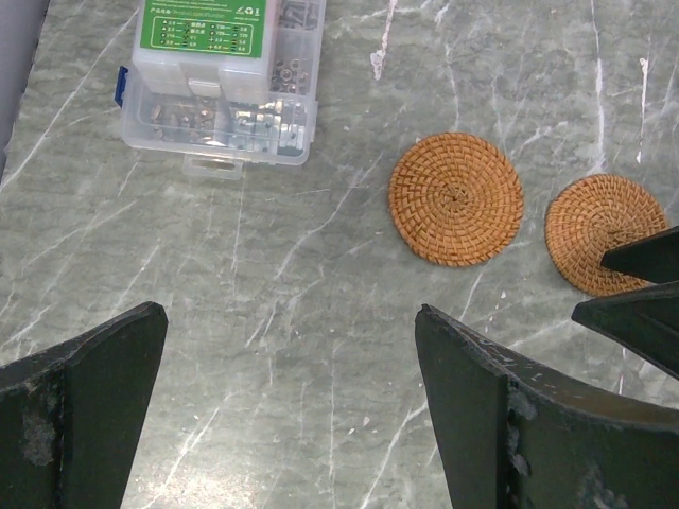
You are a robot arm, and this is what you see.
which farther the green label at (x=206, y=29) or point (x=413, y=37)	point (x=413, y=37)
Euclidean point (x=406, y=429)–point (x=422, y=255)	13.3cm
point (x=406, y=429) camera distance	34.6cm
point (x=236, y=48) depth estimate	28.0cm
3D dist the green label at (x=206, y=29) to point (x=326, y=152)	12.8cm
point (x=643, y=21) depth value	41.3cm
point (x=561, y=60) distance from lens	40.0cm
